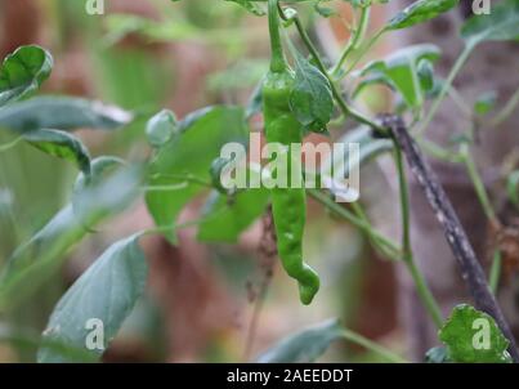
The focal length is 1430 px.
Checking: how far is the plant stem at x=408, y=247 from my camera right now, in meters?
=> 0.577 m
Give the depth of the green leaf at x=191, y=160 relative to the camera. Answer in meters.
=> 0.577 m
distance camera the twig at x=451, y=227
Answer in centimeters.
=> 53.7 cm
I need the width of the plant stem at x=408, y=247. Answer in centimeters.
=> 0.3 cm
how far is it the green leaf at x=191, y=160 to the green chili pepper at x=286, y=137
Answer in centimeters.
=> 8.9 cm
